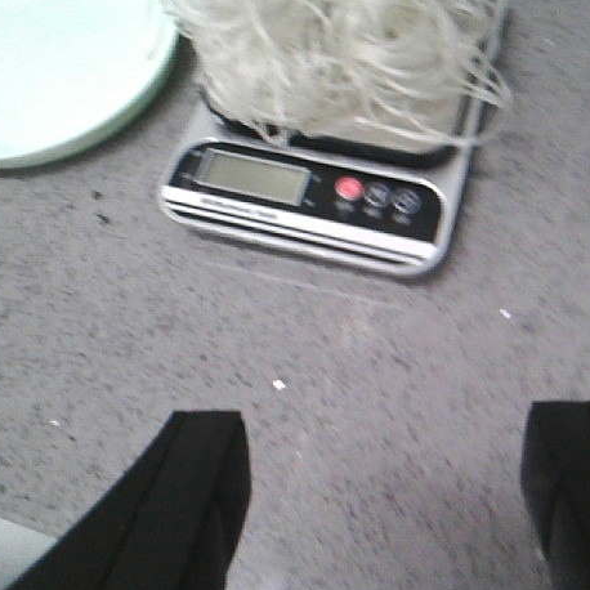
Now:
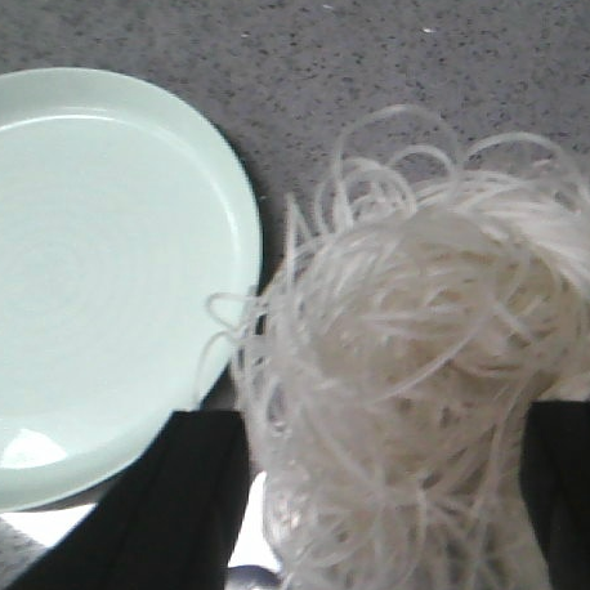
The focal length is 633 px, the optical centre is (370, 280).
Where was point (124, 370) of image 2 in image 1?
[104, 91]
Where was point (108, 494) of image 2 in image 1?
on the gripper
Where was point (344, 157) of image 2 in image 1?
out of view
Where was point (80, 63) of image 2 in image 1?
out of view
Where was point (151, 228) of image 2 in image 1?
[109, 20]
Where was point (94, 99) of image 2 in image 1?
out of view
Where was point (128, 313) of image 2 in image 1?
[101, 65]
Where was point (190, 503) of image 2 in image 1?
on the gripper
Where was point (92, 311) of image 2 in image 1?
[77, 69]
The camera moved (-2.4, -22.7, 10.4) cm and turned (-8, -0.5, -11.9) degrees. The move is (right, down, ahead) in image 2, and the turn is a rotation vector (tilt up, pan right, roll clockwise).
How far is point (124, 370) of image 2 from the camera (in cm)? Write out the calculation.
In image 1: (104, 91)
Lens distortion: small
With the camera's turn undone = (104, 91) rotated by (8, 0.5, 11.9) degrees = (151, -63)
Disparity in y = -63 − 370 = -433 px
Pixels from centre = -63 − 280 = -343 px
Depth = (focal length × move down − pixels from centre × move ahead) ÷ disparity = (633 × (-22.7) − (-343) × 10.4) ÷ (-433) = (-14369.1 − (-3567.2)) ÷ (-433) = -10801.9 ÷ (-433) = 24.9 cm
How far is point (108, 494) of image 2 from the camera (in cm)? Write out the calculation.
In image 1: it moves with the camera, so can't triangulate
Depth by eye ≈ 8.6 cm
